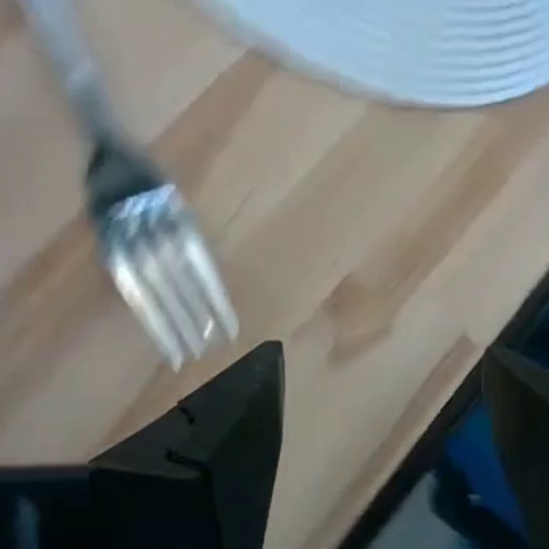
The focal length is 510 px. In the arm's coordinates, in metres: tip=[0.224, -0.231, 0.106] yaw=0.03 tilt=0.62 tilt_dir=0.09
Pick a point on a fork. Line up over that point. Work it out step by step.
Fork: at (156, 255)
Going straight down, the gripper lands at: (199, 253)
Error right in the image ≈ -0.016 m
Error up in the image ≈ 0.001 m
Image right, in the arm's axes = (cos(yaw), sin(yaw)) = (cos(0.03), sin(0.03)) = (1.000, 0.030)
Image up, in the arm's axes = (-sin(yaw), cos(yaw)) = (-0.030, 1.000)
Move = error right × image right + error up × image up = -0.016 × (1.000, 0.030) + 0.001 × (-0.030, 1.000) = (-0.016, 0.001) m
Target = tip + move = (0.224, -0.231) + (-0.016, 0.001) = (0.208, -0.230) m
Distance to move = √((-0.016)² + 0.001²) = 0.016 m
Lined up to begin with (within 0.02 m)? 0.016 < 0.02, so yes
